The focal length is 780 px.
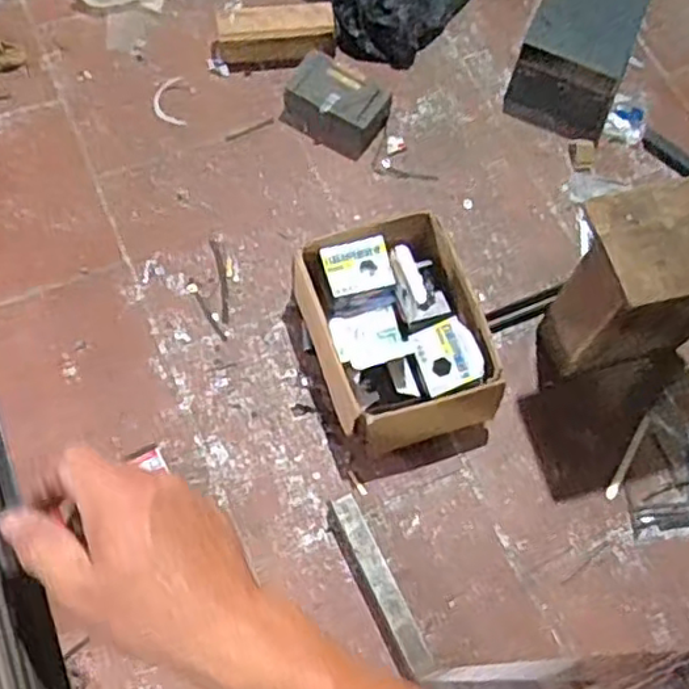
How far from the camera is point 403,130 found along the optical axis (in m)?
1.60

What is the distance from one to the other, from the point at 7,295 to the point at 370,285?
2.248 ft

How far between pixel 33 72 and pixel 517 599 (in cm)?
139.2

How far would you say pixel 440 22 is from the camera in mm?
1687

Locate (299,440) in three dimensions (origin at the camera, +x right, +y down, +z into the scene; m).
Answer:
(-0.077, 0.167, 1.344)

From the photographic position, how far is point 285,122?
1596mm

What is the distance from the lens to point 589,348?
123.1cm

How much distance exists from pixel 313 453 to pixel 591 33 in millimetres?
969

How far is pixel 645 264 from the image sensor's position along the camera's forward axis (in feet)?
3.51

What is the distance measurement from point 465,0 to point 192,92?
2.048 feet

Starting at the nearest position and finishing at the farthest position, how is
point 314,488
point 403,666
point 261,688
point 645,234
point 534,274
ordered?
point 261,688 → point 645,234 → point 403,666 → point 314,488 → point 534,274

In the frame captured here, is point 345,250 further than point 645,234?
Yes

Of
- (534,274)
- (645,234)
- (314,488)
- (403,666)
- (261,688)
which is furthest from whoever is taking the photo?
(534,274)

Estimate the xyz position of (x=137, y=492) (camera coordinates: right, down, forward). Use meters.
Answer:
(-0.099, 0.071, 0.370)

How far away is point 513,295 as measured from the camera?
1.46m

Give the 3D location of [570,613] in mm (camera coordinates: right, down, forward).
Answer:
(370, 441, 1243)

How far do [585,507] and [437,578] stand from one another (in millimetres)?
284

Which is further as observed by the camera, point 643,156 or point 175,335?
point 643,156

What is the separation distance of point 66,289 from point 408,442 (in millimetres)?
682

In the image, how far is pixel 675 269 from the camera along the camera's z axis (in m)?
1.09

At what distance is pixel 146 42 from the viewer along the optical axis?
1672 mm

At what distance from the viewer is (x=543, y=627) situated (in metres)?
1.24

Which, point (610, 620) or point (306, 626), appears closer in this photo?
point (306, 626)
